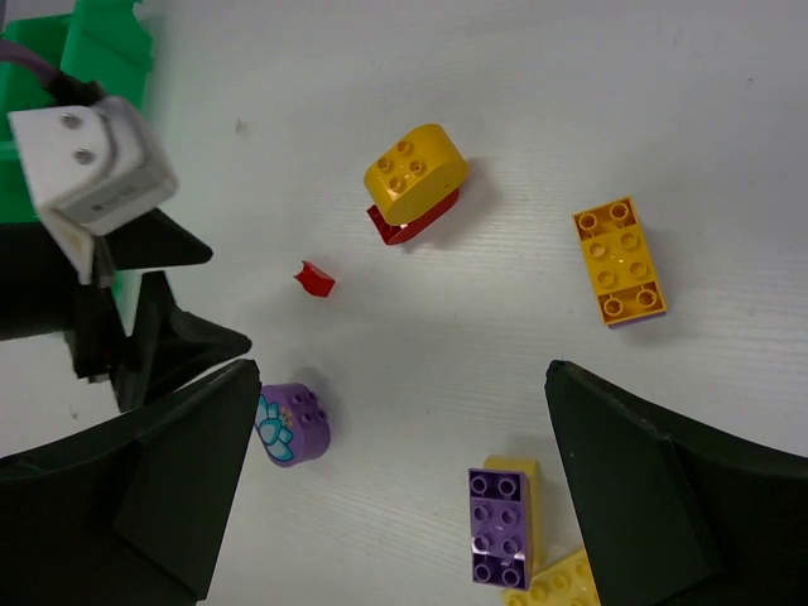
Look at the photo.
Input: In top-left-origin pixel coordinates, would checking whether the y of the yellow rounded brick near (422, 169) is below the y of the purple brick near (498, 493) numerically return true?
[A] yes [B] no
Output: [A]
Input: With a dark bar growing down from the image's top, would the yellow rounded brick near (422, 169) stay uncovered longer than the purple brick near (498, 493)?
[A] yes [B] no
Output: [B]
